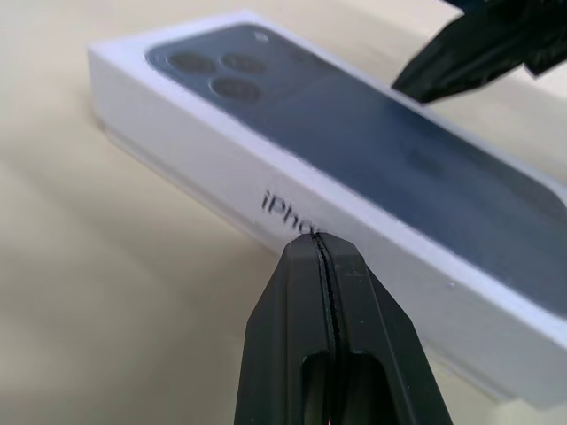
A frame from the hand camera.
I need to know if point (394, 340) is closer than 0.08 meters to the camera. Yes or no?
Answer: yes
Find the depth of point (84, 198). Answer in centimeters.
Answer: approximately 12.2 centimeters
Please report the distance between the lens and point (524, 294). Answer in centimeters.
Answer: approximately 8.8 centimeters
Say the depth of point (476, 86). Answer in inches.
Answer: approximately 6.1 inches
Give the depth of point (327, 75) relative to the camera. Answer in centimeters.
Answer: approximately 14.8 centimeters
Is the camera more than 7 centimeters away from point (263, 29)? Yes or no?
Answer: yes
